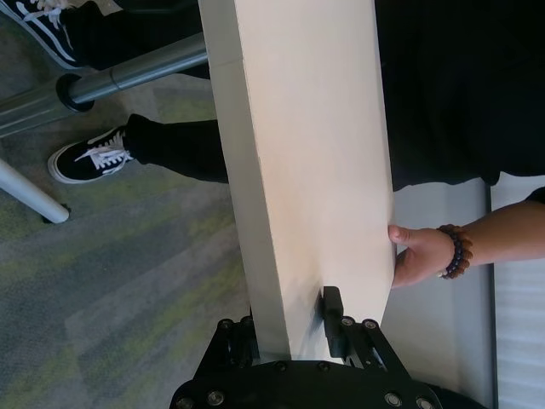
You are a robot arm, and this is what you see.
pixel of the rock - not found
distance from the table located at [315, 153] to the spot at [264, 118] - 0.055 meters
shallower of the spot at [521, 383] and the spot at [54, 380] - the spot at [54, 380]
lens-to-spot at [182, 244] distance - 1.213 meters
